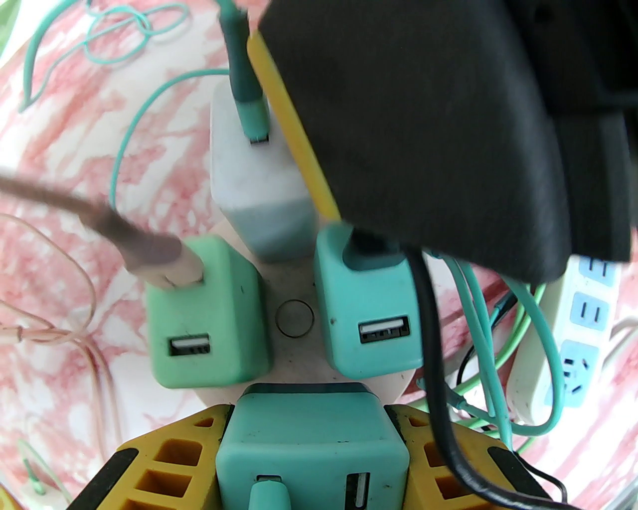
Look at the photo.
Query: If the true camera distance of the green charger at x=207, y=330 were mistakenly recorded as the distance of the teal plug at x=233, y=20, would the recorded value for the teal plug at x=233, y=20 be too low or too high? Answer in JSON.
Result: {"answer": "too high"}
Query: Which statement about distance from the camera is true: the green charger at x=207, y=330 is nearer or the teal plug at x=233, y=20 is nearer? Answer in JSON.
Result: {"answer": "the teal plug is nearer"}
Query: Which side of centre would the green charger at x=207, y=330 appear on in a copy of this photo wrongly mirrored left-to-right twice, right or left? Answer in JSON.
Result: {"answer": "left"}
